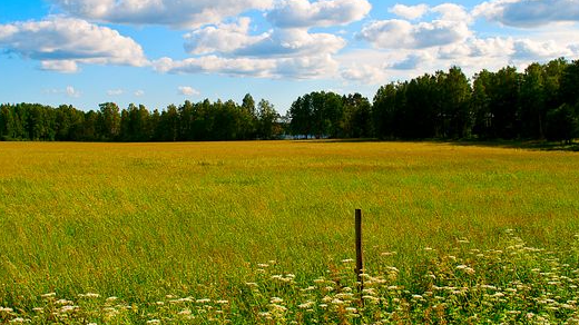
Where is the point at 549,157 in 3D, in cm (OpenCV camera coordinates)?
(2195, -40, 4629)

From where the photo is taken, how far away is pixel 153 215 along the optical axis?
1650cm

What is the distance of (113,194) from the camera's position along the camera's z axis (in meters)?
21.5

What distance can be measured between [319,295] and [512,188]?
18687mm

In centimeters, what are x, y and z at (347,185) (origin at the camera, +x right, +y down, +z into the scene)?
(279, 110, 2593)

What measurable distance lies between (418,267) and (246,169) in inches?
1019

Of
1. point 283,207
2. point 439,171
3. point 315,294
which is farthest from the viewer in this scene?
point 439,171

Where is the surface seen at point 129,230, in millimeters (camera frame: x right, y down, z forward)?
(-4178, 1793, 14026)

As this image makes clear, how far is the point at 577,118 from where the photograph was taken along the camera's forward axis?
2861 inches

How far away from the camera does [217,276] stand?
375 inches

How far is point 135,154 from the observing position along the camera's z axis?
59012 millimetres

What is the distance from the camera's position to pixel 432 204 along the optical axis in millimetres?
19514

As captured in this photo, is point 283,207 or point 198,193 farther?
point 198,193

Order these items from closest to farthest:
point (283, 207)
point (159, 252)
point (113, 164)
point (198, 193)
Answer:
point (159, 252) → point (283, 207) → point (198, 193) → point (113, 164)

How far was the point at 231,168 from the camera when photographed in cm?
3633

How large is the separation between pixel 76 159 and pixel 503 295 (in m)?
44.4

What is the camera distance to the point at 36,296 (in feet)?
28.2

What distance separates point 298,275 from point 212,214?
7.66 m

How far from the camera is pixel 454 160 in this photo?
4273 cm

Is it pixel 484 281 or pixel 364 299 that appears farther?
pixel 484 281

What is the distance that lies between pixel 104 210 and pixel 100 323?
1125cm

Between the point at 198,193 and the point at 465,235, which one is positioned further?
the point at 198,193

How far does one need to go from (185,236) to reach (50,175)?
19.5 m
